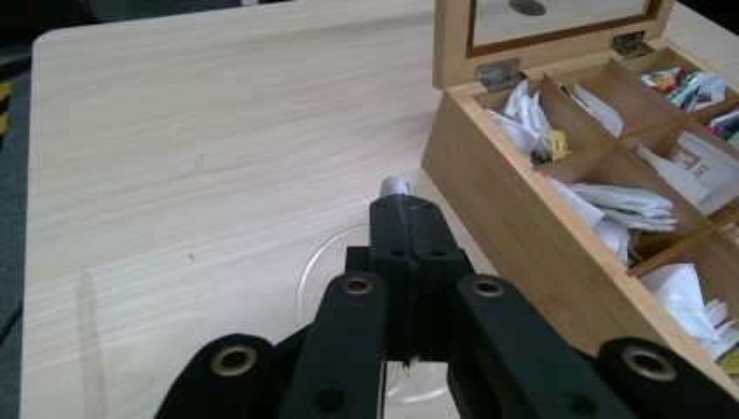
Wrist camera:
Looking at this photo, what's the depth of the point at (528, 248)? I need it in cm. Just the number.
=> 22
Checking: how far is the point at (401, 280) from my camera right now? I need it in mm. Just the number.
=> 82
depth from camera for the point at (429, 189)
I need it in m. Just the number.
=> 0.29
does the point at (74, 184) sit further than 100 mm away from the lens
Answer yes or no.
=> Yes
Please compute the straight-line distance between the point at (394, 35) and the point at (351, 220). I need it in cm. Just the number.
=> 25
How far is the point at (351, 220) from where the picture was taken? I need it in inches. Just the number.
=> 11
